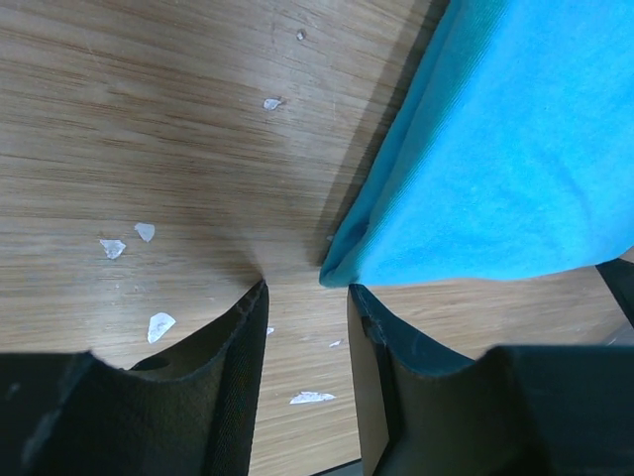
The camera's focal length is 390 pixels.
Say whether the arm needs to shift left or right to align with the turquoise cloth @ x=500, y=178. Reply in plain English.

Relative to the end effector, the turquoise cloth @ x=500, y=178 falls on the right.

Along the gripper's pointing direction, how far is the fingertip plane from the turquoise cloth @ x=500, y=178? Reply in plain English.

Looking down the gripper's axis, the fingertips are behind the turquoise cloth @ x=500, y=178 by 3.1 centimetres.

